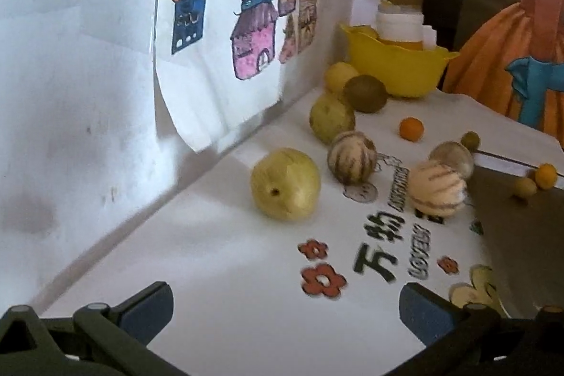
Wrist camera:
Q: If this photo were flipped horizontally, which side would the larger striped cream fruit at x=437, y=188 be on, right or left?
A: left
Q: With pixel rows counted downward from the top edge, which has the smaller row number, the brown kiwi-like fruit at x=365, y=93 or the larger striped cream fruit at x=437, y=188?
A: the brown kiwi-like fruit
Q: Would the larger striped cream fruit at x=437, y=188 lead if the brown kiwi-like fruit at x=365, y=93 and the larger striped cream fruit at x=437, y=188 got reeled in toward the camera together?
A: yes
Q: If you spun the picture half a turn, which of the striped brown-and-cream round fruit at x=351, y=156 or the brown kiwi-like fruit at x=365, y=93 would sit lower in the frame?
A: the brown kiwi-like fruit
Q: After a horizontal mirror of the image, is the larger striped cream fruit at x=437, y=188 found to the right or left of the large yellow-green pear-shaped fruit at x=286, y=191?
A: left
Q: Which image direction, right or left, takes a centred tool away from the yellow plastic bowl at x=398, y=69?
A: left
